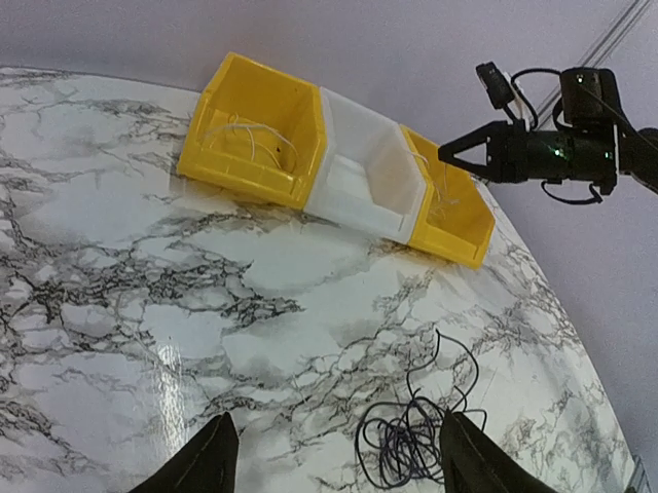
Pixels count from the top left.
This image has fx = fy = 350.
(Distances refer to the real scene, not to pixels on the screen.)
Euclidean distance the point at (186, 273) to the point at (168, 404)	10.0 centimetres.
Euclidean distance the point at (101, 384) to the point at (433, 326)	30.2 centimetres.
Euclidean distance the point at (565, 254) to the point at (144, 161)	74.3 centimetres.
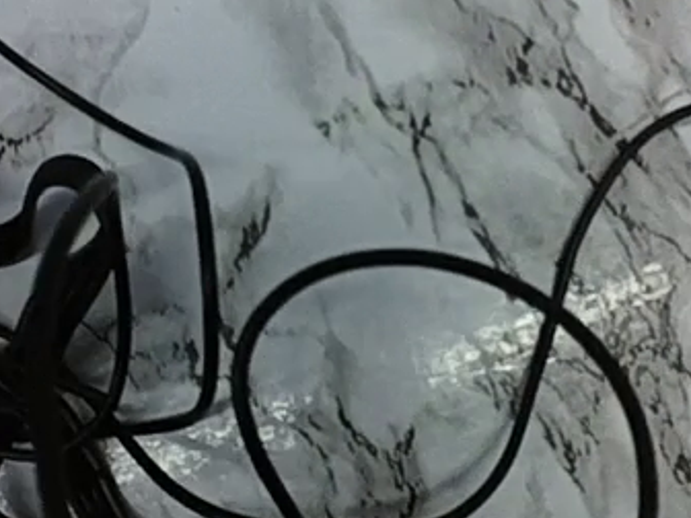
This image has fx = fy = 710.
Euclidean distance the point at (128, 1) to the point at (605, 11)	8.2 centimetres.
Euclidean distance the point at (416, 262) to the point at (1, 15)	8.6 centimetres.
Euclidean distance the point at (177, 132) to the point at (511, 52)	5.5 centimetres.
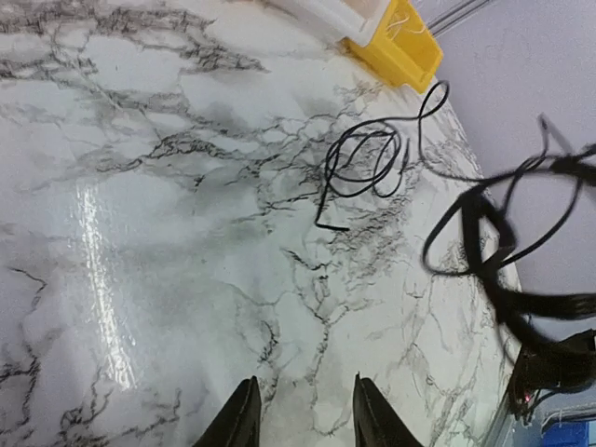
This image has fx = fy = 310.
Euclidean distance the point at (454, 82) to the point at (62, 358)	83.0 centimetres.
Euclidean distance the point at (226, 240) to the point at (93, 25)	14.4 centimetres.
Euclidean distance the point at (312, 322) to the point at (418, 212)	17.7 centimetres.
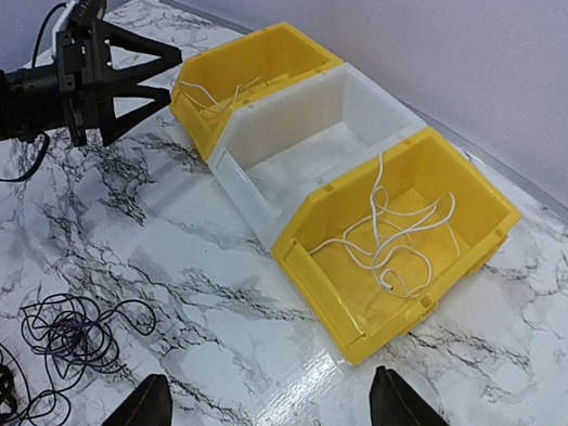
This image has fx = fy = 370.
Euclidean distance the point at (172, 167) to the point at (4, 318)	26.0 centimetres.
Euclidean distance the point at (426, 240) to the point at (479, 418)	17.5 centimetres.
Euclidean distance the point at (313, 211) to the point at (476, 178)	14.3 centimetres.
